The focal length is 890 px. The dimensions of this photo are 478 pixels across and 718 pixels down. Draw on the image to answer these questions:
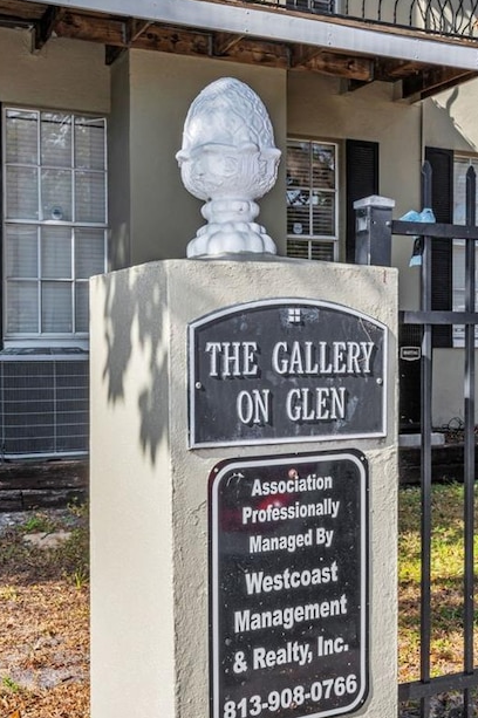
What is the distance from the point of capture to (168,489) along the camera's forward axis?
2.15 meters

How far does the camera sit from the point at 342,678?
238 centimetres

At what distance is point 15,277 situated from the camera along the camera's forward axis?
26.8 feet

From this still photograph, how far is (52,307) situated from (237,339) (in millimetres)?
6362

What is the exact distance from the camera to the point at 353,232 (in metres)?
9.90

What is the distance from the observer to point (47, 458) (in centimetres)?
745

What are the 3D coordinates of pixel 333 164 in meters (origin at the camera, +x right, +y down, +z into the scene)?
(1.03, -2.11, 9.70)

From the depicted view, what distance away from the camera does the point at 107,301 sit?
8.33 feet

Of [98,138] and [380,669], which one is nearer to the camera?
[380,669]

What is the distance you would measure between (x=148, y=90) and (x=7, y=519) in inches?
154

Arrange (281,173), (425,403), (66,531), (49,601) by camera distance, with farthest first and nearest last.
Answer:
(281,173) → (66,531) → (49,601) → (425,403)

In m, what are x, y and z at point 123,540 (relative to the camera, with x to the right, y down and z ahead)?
(-0.32, 0.50, 2.42)

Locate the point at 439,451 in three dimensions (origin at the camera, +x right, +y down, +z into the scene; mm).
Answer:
(1848, 852, 8071)

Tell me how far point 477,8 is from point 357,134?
7.44ft

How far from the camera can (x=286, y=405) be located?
2288mm

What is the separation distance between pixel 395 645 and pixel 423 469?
55 cm

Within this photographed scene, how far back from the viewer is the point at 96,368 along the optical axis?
2.60m

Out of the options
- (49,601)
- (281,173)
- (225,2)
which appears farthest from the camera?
(281,173)

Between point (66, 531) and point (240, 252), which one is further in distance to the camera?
point (66, 531)

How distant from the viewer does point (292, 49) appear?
817 centimetres

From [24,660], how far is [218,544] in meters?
2.06

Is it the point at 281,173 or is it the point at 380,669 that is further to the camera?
the point at 281,173

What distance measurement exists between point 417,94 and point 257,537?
8.20 meters
